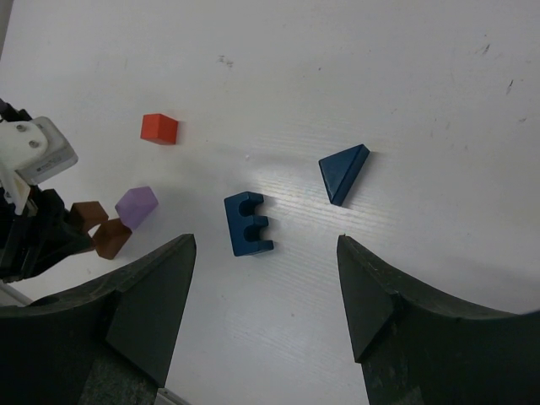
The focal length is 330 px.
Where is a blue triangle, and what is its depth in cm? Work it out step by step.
Location: (340, 168)
Edges: (320, 159), (355, 178)
Span in pixels = sqrt((355 - 320)^2 + (178 - 159)^2) = 40 px
Actual span ≈ 3.7 cm
Distance from the camera = focal length * actual span / span in pixels = 330 * 3.7 / 40 = 30.5 cm
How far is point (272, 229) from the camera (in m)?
0.336
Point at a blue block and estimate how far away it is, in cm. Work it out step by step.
Location: (246, 224)
Edges: (241, 193), (254, 253)
Span in pixels = sqrt((254 - 241)^2 + (253 - 193)^2) = 61 px
Actual span ≈ 5.9 cm
Distance from the camera = focal length * actual span / span in pixels = 330 * 5.9 / 61 = 31.9 cm
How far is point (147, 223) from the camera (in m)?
0.415
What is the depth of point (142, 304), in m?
0.093
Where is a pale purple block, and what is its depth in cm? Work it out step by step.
Location: (137, 202)
Edges: (121, 221), (150, 189)
Span in pixels = sqrt((150 - 121)^2 + (221 - 189)^2) = 43 px
Actual span ≈ 5.1 cm
Distance from the camera = focal length * actual span / span in pixels = 330 * 5.1 / 43 = 39.1 cm
